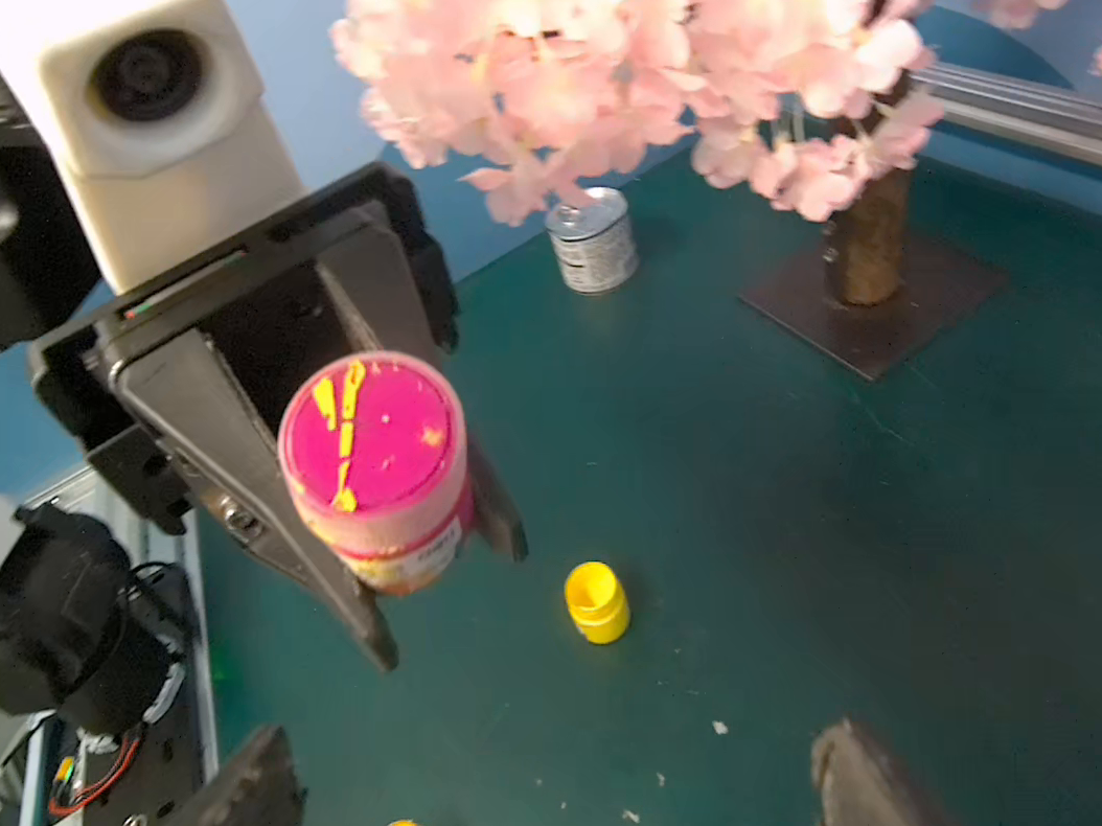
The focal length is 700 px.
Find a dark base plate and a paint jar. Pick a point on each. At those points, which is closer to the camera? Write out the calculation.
Dark base plate: pixel (950, 283), depth: about 53.9 cm
Paint jar: pixel (371, 435), depth: about 11.5 cm
Depths: 11.5 < 53.9
Answer: paint jar
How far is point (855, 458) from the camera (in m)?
0.459
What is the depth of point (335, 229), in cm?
19.0
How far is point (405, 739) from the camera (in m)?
0.415
